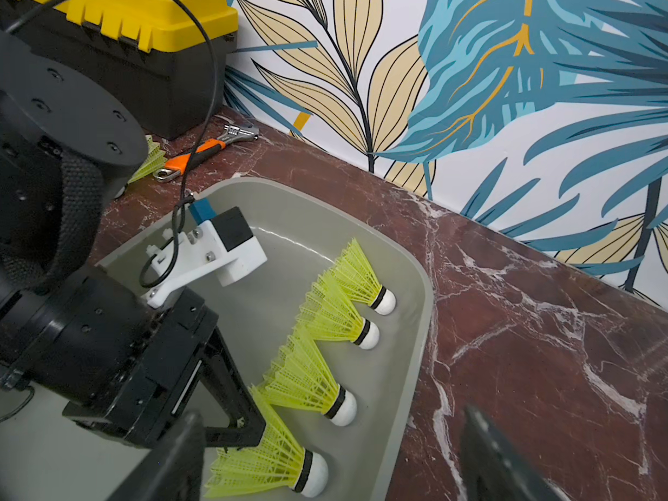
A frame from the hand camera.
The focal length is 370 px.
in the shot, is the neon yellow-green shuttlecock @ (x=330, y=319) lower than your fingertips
no
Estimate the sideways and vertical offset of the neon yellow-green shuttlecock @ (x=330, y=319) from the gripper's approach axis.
0.002m left, then 0.135m down
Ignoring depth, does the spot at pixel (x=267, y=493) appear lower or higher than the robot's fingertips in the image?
lower
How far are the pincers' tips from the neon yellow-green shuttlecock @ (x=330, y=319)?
0.238m
